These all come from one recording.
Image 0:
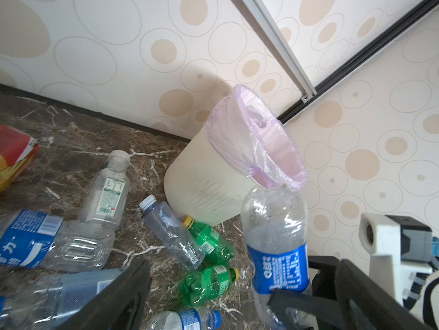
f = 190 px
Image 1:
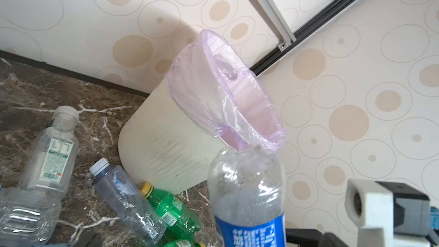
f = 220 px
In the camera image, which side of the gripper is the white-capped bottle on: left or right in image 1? Left.
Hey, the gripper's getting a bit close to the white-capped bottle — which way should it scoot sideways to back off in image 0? Right.
